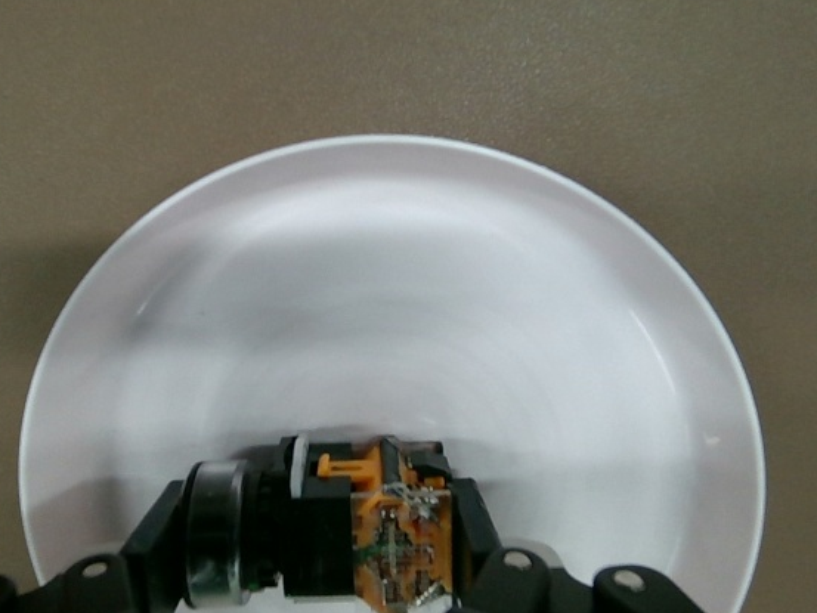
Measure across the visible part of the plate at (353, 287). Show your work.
True span ≈ 16.8 cm
Edges: (46, 347), (750, 392)
Span in pixels = √((750 − 46)² + (392 − 347)²) = 705 px
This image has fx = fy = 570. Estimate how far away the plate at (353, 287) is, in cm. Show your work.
Distance from the camera = focal length × true span ÷ span in pixels = 570 × 16.8 ÷ 705 = 13.6 cm
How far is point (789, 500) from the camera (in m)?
0.16
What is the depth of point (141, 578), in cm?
11.7
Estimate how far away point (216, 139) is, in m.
0.15
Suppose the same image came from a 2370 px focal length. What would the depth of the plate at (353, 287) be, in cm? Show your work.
Distance from the camera = focal length × true span ÷ span in pixels = 2370 × 16.8 ÷ 705 = 56.5 cm
